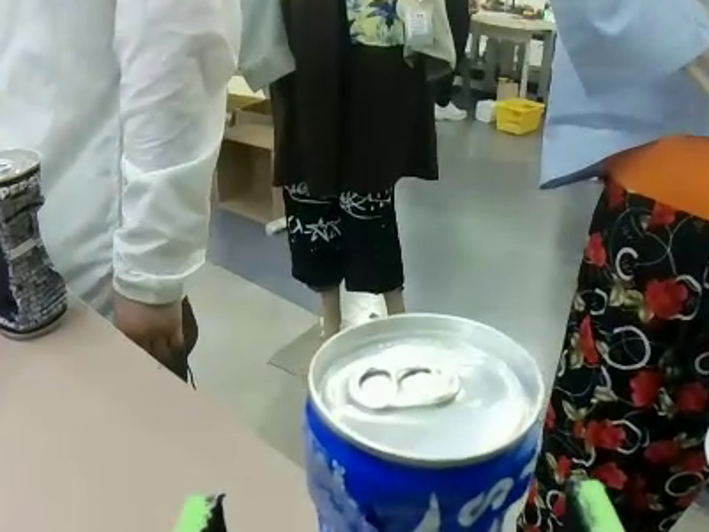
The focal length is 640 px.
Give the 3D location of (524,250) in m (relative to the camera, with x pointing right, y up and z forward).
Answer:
(0.733, 0.075, 2.693)

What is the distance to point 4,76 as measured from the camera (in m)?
0.601

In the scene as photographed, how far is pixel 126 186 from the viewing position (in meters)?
0.631

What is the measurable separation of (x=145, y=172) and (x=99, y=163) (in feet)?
0.261

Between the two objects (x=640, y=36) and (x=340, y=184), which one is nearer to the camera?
(x=640, y=36)

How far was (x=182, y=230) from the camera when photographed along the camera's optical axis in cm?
64.7

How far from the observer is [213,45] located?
0.595 metres

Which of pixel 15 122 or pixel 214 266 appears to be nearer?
pixel 15 122

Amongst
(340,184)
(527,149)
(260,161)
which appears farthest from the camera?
(527,149)

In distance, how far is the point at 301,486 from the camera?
27.1 centimetres

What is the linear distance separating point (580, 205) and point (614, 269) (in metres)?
2.761

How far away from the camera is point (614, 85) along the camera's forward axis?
53.4cm

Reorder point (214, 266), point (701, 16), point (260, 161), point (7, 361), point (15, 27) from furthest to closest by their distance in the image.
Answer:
point (260, 161) → point (214, 266) → point (15, 27) → point (701, 16) → point (7, 361)

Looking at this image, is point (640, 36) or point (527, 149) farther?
point (527, 149)

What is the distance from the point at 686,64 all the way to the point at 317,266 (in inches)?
51.50

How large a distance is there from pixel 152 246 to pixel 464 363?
551 mm

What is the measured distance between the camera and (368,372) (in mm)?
136

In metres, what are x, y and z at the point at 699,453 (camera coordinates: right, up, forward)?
(0.466, -0.247, 0.747)

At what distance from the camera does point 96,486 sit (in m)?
0.263

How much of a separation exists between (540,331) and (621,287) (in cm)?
154.5

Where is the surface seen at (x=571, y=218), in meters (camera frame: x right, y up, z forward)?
(1.085, 0.251, 3.064)

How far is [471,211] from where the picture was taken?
10.051ft

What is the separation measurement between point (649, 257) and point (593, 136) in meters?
0.138
